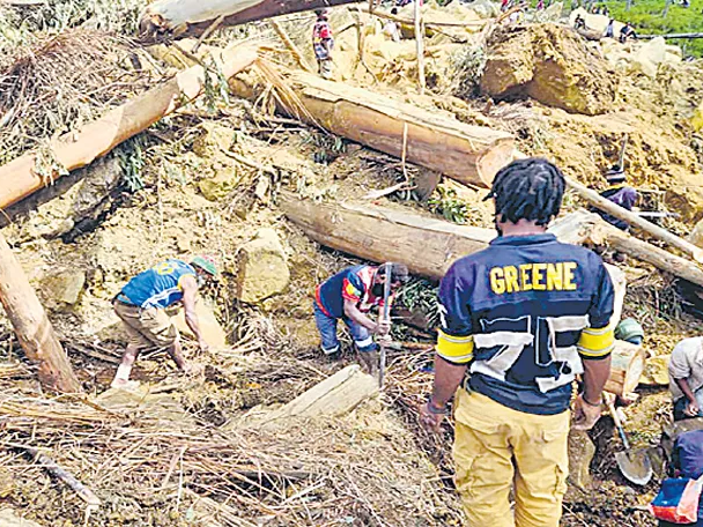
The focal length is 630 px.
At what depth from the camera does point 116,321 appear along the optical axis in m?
5.45

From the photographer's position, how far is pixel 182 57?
22.8ft

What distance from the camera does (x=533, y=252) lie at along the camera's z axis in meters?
2.44

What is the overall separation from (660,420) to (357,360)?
2.84 m

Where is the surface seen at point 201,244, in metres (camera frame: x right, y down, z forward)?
(-1.42, -0.18, 5.94)

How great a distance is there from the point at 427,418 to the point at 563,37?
7789mm

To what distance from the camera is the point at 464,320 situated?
2500mm

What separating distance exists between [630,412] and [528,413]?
148 inches

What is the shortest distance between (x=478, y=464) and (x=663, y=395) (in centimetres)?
397

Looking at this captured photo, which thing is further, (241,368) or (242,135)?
(242,135)

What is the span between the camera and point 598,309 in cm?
252

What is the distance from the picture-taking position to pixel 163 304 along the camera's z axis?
4.97 metres

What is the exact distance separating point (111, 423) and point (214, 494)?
782 mm

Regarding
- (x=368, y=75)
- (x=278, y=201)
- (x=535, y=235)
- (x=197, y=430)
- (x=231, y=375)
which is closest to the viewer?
(x=535, y=235)

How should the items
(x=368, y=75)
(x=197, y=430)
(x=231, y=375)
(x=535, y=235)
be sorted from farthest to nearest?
1. (x=368, y=75)
2. (x=231, y=375)
3. (x=197, y=430)
4. (x=535, y=235)

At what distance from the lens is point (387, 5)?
1535 cm

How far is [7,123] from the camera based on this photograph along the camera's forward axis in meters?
5.71

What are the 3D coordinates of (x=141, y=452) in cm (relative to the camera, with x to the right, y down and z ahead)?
(-109, 98, 324)

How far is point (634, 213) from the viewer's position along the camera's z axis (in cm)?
731

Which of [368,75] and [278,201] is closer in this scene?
[278,201]

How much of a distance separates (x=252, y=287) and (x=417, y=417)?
194 cm

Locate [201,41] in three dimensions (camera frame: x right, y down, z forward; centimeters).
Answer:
(-131, -194, 546)

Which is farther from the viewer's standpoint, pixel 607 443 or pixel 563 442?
pixel 607 443
